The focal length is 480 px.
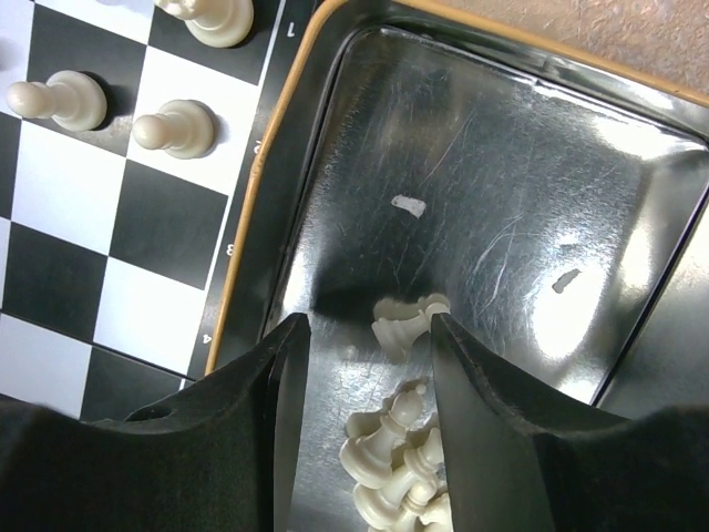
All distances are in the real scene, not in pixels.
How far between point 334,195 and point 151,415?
0.092 metres

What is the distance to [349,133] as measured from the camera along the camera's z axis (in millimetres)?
144

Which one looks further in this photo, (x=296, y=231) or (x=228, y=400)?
(x=296, y=231)

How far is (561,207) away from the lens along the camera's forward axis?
14.2 centimetres

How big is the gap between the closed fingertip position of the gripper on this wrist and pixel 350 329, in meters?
0.015

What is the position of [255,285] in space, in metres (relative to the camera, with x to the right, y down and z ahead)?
(-0.028, 0.006, 0.137)

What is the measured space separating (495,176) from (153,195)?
101 millimetres

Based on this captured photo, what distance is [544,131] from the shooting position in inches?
5.39

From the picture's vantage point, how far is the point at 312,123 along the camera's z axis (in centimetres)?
14.2

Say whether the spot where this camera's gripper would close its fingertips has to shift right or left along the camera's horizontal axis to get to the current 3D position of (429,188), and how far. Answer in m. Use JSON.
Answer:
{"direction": "right", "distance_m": 0.018}

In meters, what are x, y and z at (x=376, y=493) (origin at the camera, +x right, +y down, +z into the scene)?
(0.008, 0.080, 0.166)

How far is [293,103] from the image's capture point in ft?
0.340

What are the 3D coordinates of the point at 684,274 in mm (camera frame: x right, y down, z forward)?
(98, 2, 138)

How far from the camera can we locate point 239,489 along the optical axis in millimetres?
74

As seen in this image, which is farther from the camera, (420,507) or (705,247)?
(420,507)

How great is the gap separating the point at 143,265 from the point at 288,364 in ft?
0.218

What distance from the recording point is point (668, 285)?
14.3 centimetres

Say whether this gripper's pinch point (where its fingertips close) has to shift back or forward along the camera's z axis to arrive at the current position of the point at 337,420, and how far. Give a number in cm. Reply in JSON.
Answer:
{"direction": "forward", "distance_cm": 2.2}

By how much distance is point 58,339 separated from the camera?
0.162 meters

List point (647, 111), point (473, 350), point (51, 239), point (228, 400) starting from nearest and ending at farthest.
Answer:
point (228, 400), point (473, 350), point (647, 111), point (51, 239)

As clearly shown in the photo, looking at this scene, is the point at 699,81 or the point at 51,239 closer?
the point at 699,81

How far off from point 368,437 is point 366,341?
34 millimetres

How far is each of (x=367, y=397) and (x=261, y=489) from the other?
0.082 m

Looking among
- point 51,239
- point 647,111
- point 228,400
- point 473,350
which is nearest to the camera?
point 228,400

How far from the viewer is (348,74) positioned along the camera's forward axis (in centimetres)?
13.9

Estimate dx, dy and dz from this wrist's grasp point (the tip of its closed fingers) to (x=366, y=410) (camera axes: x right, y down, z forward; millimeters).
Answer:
(-1, 33, 18)

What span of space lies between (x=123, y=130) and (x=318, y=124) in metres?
0.055
